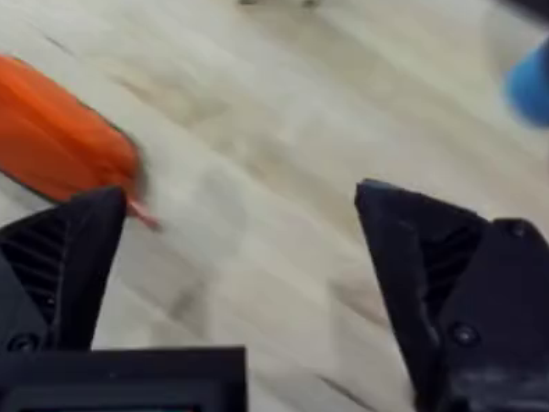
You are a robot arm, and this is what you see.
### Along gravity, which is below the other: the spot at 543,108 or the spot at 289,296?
the spot at 289,296

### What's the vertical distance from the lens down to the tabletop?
43.0 cm

